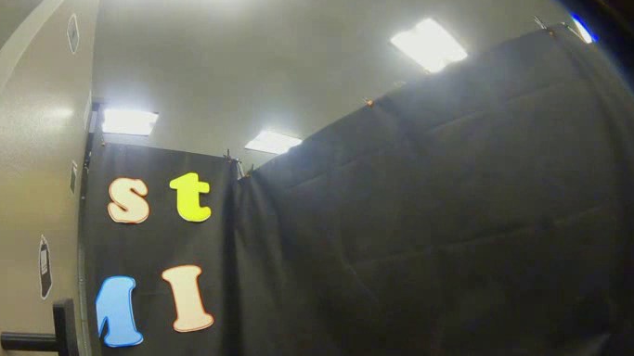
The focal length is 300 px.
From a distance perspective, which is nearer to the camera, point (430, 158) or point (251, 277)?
point (430, 158)

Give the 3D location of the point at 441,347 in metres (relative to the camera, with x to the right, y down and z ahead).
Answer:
(0.343, 0.430, 0.596)

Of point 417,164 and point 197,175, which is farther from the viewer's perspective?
point 197,175

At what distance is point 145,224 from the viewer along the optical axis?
111.4 centimetres

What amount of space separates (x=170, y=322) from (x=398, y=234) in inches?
36.20

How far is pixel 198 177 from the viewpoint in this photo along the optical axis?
1421 mm

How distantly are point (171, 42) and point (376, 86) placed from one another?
1.732 meters

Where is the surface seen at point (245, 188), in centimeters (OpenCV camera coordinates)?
(-35.3, 5.8, 148.7)

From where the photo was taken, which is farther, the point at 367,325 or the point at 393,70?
the point at 393,70

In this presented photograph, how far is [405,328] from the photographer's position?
0.688 meters

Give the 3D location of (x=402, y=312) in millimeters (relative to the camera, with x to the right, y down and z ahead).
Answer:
(249, 383, 714)

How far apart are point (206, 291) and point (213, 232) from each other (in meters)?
0.322

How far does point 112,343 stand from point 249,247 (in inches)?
29.44

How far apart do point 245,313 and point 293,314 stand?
24.6cm

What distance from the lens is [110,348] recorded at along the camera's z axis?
73.1 cm

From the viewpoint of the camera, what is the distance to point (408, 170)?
2.734 feet

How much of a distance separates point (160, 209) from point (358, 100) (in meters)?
2.199

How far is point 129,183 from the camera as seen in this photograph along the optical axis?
3.812 feet

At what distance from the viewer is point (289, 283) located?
3.516ft

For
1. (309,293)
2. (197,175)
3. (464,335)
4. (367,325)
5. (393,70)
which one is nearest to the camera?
(464,335)

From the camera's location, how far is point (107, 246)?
3.125ft

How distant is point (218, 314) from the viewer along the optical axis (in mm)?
1087

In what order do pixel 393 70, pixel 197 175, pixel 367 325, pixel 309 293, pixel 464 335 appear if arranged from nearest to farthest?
pixel 464 335 → pixel 367 325 → pixel 309 293 → pixel 197 175 → pixel 393 70
